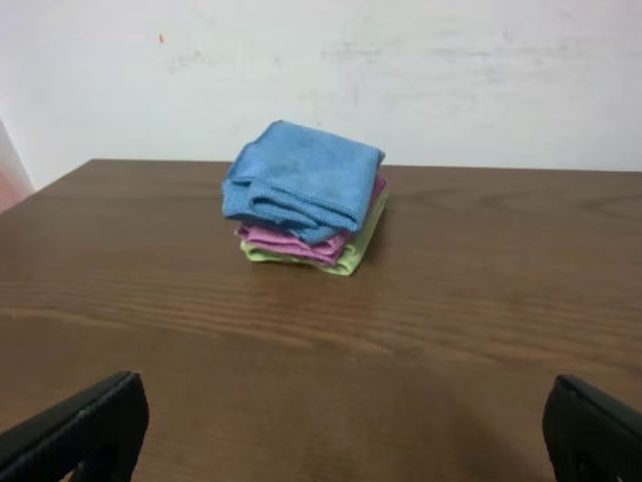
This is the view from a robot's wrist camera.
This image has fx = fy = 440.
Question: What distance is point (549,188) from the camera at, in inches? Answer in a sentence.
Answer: The range from the camera to point (549,188) is 20.6 in.

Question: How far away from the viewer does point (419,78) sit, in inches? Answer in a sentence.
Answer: Seen from the camera, point (419,78) lies at a depth of 23.2 in.

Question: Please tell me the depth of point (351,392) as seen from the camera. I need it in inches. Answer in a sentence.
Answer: From where the picture was taken, point (351,392) is about 11.6 in away.

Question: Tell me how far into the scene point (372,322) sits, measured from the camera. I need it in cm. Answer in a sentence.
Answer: The depth of point (372,322) is 35.1 cm.

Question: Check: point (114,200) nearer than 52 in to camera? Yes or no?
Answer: yes

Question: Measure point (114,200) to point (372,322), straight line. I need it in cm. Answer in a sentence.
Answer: The distance from point (114,200) to point (372,322) is 41.1 cm.

